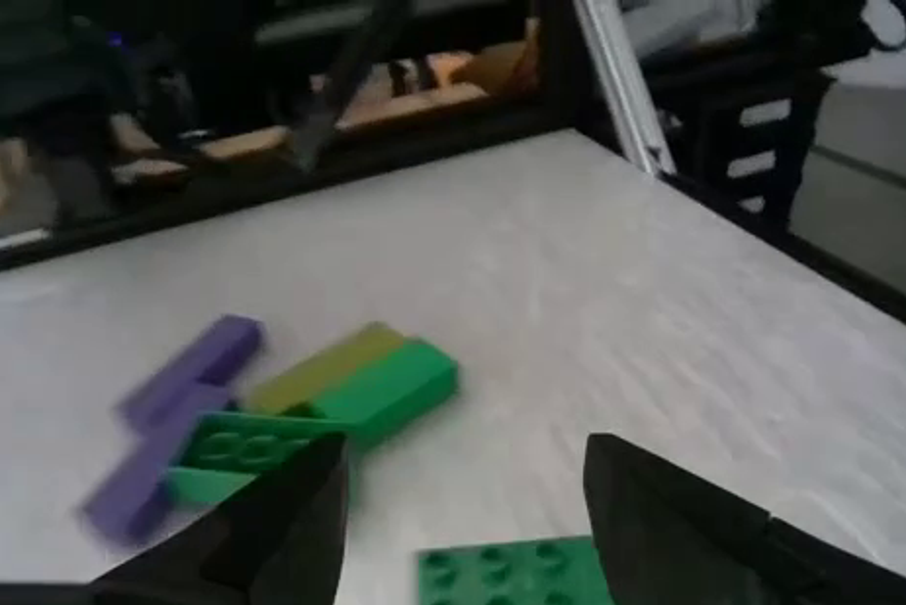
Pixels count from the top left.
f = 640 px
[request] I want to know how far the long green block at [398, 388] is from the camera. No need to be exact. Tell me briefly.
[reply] The long green block at [398, 388] lies at roughly 26 centimeters from the camera.
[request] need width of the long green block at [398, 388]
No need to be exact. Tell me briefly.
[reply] Measured across, the long green block at [398, 388] comes to 3 centimeters.
